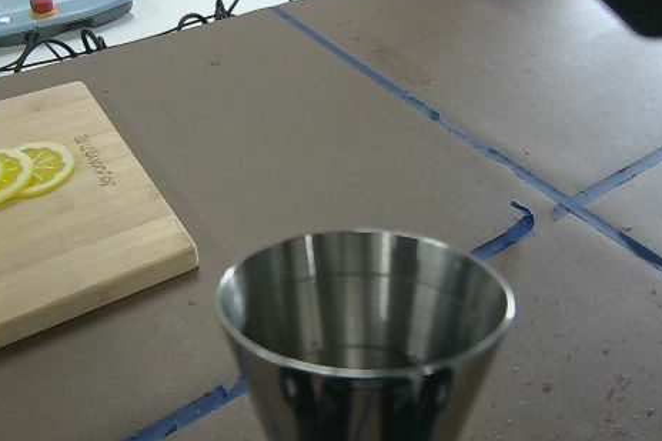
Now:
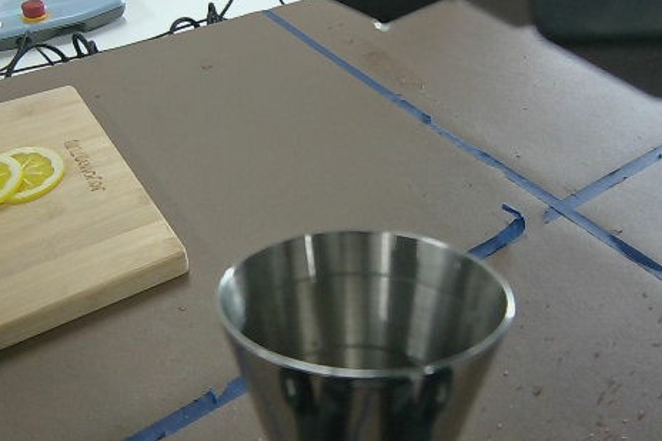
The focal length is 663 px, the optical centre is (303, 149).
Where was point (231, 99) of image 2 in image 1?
[240, 95]
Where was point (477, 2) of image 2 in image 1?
moved
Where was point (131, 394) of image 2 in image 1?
[142, 388]
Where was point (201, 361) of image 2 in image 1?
[212, 356]
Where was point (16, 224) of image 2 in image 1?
[27, 219]
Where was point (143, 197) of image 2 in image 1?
[153, 192]
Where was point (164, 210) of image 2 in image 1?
[174, 205]
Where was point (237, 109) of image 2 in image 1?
[246, 105]
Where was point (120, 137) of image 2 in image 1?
[129, 133]
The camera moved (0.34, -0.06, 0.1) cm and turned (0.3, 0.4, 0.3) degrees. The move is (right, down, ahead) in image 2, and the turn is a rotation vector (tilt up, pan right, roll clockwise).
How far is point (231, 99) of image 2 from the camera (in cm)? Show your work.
Same point in image 1: (240, 95)
Lens distortion: small
Without the rotation = (240, 95) rotated by (-0.3, -0.4, -0.3) degrees = (235, 99)
Shift in x = 235 - 231 = 4 px, too small to triangulate
Estimated depth ~ 57.3 cm
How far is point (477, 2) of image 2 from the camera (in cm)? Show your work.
Same point in image 1: it moved, so can't triangulate
Estimated depth ~ 11.4 cm
